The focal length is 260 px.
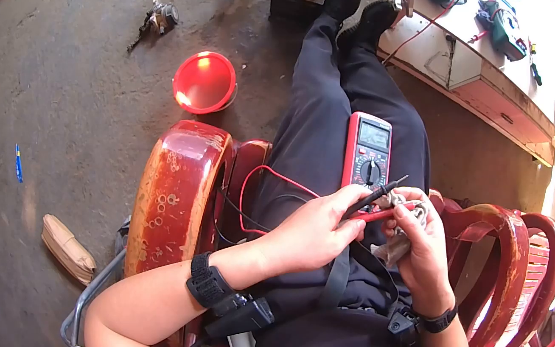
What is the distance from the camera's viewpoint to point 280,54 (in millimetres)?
848

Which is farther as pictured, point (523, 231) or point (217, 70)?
point (217, 70)

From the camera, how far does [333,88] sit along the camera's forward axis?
46.4 centimetres

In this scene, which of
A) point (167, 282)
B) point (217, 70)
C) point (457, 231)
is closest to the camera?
point (167, 282)

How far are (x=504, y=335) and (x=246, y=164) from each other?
4.488 ft

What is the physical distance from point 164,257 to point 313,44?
0.620 metres

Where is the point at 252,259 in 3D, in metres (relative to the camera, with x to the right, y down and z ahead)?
(-0.024, 0.078, 0.230)

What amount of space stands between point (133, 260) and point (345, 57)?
81.2 cm

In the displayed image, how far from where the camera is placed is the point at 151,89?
2.740 ft

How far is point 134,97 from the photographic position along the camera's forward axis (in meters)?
0.834

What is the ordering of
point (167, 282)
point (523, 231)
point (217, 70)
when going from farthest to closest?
point (217, 70)
point (523, 231)
point (167, 282)

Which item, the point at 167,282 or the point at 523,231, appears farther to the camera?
the point at 523,231

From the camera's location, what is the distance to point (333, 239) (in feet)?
0.801

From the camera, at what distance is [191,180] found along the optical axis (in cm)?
28.8

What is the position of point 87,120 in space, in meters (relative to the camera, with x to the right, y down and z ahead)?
(-0.765, -0.202, 0.828)

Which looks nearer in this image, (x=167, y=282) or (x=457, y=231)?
(x=167, y=282)

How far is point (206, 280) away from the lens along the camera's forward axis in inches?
8.70

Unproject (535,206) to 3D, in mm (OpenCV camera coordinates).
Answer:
(1504, 211, 969)

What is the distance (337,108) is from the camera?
45.2cm

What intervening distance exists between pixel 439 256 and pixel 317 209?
6.18 inches

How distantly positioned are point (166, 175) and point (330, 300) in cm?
30.3

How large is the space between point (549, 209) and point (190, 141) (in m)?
1.992

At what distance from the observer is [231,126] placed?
2.755ft
